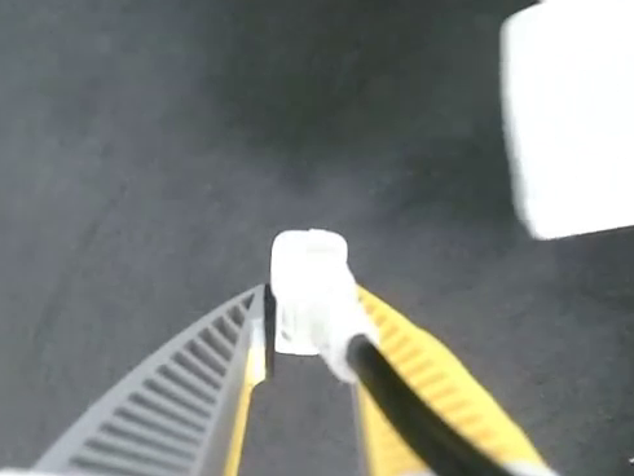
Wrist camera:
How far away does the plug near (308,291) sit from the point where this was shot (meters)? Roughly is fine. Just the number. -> 0.13
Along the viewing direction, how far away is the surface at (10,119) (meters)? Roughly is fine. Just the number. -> 0.16
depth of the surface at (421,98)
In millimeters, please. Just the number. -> 144
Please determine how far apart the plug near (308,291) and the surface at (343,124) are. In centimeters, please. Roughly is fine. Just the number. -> 5
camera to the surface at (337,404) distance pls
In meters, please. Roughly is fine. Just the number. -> 0.18
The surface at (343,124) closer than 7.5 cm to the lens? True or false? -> false
